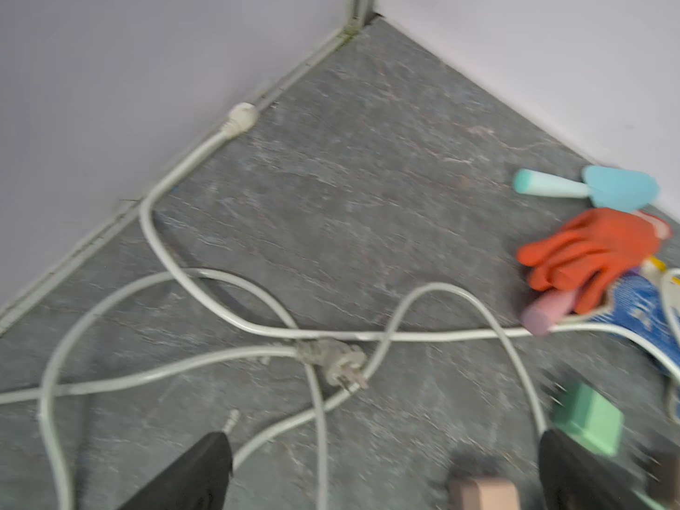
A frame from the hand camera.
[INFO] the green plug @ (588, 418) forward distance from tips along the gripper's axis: 12.5 centimetres
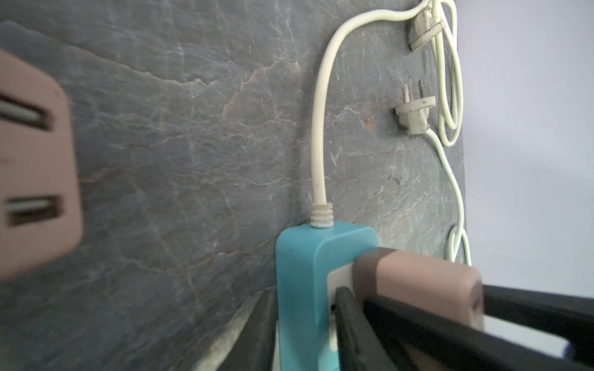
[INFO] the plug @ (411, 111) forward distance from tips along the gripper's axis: 12.9 centimetres
